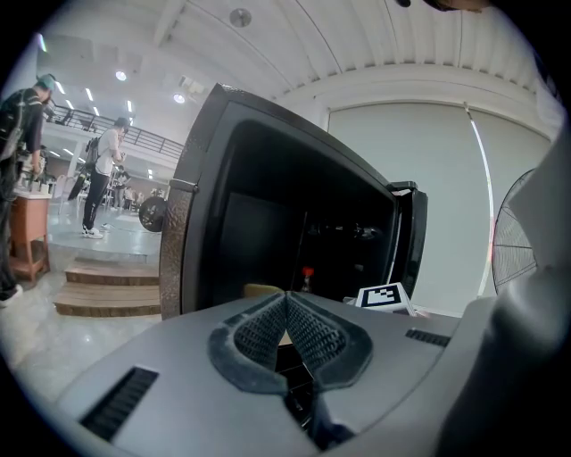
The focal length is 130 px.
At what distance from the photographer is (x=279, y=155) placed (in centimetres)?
17.9

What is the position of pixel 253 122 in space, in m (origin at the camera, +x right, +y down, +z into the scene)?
(-0.035, -0.115, 0.123)

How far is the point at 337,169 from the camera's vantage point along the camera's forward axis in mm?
189

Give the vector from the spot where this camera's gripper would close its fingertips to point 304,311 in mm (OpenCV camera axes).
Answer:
(5, 4, -27)

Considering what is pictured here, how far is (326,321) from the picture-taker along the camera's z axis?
0.219 ft

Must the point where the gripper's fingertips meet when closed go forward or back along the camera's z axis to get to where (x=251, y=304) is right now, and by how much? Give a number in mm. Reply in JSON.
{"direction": "back", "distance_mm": 26}

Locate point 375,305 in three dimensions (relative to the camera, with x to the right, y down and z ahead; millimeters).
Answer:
(116, 102, 143)

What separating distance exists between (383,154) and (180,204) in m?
1.83

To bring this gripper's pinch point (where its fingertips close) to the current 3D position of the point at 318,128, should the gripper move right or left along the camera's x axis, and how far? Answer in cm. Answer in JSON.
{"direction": "right", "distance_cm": 3.5}

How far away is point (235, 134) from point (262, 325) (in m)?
0.18

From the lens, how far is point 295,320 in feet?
0.30

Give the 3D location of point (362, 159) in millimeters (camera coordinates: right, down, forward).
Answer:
(129, -116, 196)

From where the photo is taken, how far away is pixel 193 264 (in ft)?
0.38

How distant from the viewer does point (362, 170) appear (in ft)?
0.65

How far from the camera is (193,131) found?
9.9cm

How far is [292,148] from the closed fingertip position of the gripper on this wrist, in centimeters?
16.3

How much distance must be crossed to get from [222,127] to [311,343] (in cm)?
20.0

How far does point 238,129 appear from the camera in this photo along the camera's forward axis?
124mm

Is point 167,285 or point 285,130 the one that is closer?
point 167,285

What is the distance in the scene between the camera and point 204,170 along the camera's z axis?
0.365 ft

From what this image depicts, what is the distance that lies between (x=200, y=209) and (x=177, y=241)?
0.123 feet

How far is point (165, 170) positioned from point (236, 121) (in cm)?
435.2

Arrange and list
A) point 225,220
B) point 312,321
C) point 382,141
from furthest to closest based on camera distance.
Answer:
point 382,141
point 225,220
point 312,321

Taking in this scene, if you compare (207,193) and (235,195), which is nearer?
(207,193)

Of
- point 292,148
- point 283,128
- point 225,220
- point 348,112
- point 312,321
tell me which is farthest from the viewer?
point 348,112

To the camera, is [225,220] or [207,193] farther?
[225,220]

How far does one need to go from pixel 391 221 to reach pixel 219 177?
34.0 centimetres
